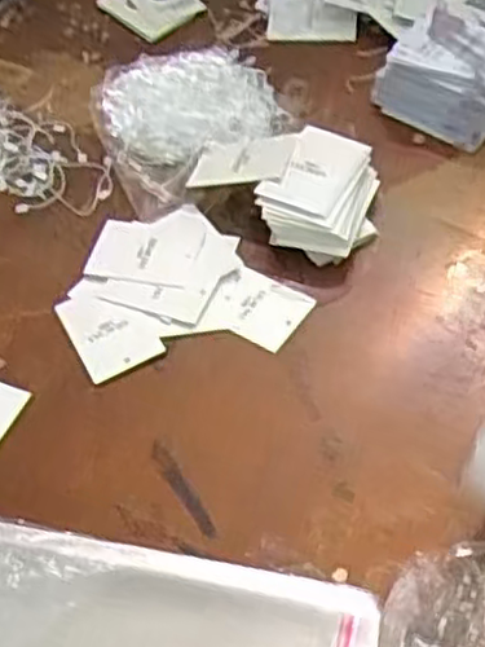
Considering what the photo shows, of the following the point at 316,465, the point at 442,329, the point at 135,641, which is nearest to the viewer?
the point at 135,641

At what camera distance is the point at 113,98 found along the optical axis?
84.6 centimetres

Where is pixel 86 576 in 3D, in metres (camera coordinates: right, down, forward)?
(-0.099, 0.159, 0.558)

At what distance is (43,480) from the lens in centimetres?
64.8

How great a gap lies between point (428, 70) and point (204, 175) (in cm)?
21.8

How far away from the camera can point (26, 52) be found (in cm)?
96.4

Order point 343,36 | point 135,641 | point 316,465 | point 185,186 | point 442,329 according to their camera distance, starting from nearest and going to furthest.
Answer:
point 135,641 → point 316,465 → point 442,329 → point 185,186 → point 343,36

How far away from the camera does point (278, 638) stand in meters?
0.532

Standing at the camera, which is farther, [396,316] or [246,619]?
[396,316]

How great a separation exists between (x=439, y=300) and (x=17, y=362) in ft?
1.102

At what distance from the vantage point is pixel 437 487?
60.9 cm

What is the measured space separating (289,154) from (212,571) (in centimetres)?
36.1

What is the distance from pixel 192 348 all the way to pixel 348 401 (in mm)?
132

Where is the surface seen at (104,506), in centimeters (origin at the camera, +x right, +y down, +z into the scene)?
(-9.7, 12.9, 62.8)

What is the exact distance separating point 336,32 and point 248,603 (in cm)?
60.2

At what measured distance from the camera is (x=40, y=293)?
759 mm

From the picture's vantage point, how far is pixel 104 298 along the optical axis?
743mm

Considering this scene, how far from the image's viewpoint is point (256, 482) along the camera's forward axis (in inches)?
24.83

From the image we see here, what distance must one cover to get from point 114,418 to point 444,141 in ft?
1.290

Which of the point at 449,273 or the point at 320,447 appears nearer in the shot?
the point at 320,447

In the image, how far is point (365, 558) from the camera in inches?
22.94

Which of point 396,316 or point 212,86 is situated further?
point 212,86

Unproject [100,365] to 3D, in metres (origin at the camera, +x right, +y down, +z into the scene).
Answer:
(-0.109, 0.033, 0.703)
